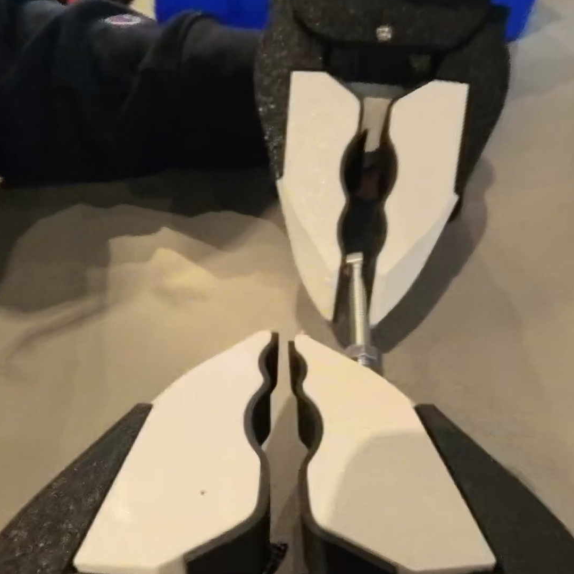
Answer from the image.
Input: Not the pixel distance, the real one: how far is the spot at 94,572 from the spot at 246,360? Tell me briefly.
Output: ~2.4 in
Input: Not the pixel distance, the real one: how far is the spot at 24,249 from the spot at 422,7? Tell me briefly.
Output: ~9.1 in
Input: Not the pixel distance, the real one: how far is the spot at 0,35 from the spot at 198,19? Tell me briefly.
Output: ~4.5 in
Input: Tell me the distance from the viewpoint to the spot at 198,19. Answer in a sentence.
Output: I'd say 10.6 in.
